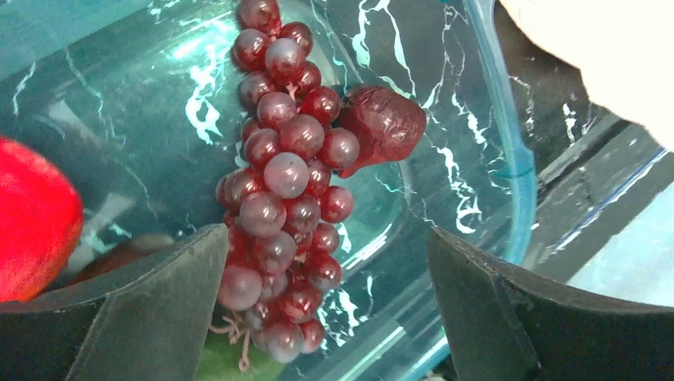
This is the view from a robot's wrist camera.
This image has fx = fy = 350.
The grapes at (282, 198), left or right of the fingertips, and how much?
left by 0.8 in

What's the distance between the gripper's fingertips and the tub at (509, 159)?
4.3 in

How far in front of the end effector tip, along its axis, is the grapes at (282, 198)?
0.7 in

